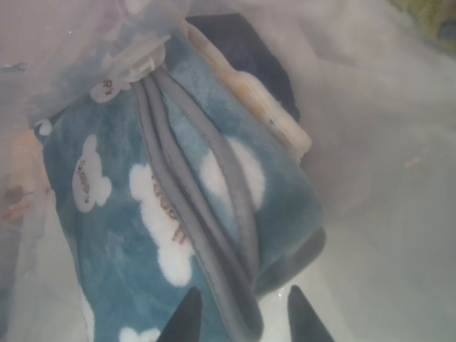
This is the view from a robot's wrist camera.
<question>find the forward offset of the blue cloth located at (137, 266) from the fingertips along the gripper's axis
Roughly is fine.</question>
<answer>The blue cloth located at (137, 266) is 4 cm ahead.</answer>
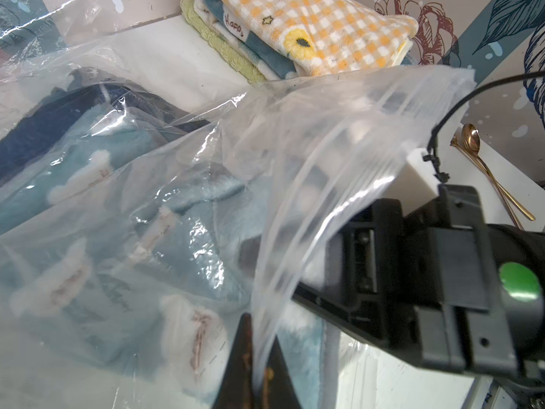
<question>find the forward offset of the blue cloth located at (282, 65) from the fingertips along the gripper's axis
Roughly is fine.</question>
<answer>The blue cloth located at (282, 65) is 34 cm ahead.</answer>
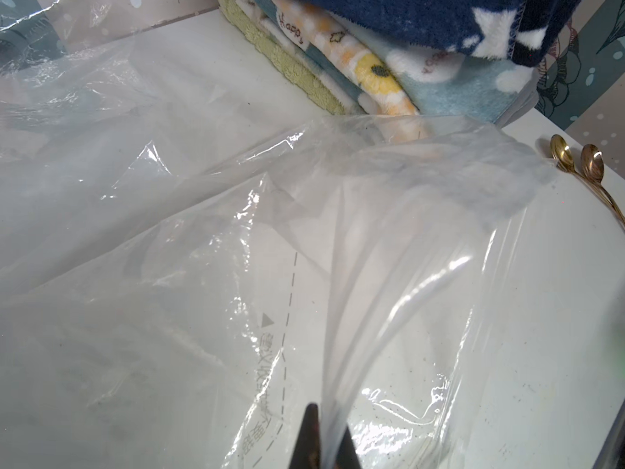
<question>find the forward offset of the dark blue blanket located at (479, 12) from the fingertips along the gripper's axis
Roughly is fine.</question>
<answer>The dark blue blanket located at (479, 12) is 21 cm ahead.</answer>
